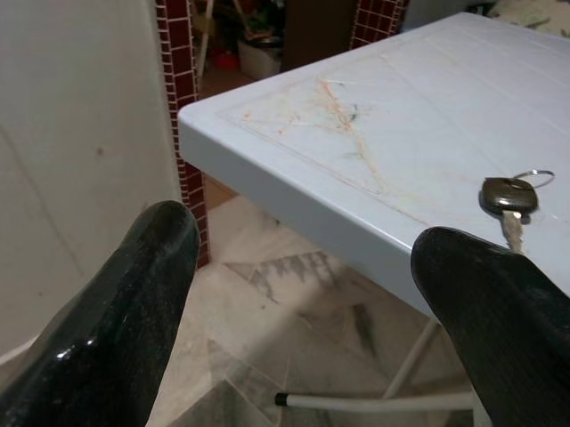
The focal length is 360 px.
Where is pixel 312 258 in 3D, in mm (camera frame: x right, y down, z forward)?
(80, 142, 1146)

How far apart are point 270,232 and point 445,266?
1135 millimetres

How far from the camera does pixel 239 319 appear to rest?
0.97 metres

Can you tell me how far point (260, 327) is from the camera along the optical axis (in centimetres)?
95.7

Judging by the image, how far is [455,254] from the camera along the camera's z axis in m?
0.09

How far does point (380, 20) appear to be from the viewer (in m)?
1.28

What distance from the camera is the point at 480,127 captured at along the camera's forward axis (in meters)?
0.36

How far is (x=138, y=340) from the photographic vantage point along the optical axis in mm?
63

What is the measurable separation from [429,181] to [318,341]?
29.43 inches

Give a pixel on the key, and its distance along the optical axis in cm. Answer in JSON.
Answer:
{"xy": [509, 198], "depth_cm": 24.7}

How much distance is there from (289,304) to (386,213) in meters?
0.81

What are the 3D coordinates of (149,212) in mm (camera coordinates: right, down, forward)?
(-35, 0, 93)

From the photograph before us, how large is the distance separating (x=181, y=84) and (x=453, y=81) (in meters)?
0.54

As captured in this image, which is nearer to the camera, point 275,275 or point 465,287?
point 465,287

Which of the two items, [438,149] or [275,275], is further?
[275,275]

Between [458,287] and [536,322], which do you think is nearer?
[536,322]

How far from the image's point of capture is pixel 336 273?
1.10m

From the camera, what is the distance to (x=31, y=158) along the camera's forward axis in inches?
25.30
